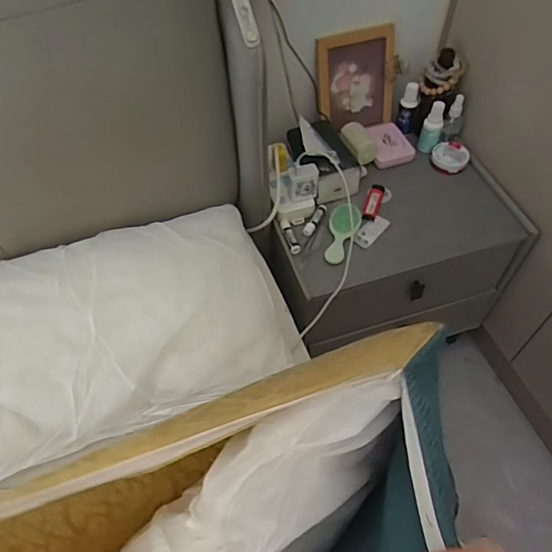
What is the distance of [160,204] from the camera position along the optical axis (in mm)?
706

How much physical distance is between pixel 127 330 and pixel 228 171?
28.2 cm

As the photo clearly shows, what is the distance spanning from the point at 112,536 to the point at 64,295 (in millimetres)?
310

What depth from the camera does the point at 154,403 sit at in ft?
1.897

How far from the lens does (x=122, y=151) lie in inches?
25.73

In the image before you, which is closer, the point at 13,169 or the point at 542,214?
the point at 13,169

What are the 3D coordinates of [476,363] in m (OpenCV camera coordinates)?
(0.466, 0.204, 1.114)

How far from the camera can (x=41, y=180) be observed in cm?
62.3

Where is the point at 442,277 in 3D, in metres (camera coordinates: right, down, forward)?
(0.292, 0.003, 0.839)

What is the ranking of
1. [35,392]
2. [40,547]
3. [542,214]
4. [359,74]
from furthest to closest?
1. [359,74]
2. [542,214]
3. [35,392]
4. [40,547]

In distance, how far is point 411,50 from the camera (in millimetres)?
895

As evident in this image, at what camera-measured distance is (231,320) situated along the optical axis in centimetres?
60.7

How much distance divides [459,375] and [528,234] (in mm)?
422

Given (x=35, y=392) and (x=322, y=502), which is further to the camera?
(x=35, y=392)

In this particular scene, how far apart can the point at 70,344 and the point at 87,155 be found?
249mm

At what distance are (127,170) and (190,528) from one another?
49.8 cm

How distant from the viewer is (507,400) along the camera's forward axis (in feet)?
3.480

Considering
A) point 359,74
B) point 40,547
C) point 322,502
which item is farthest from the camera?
point 359,74

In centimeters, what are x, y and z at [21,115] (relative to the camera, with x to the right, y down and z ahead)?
(-30.4, -19.2, 57.4)

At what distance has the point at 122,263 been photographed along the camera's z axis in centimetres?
62.3

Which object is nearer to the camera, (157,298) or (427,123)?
(157,298)

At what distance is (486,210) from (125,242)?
640 mm

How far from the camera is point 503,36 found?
0.787 meters
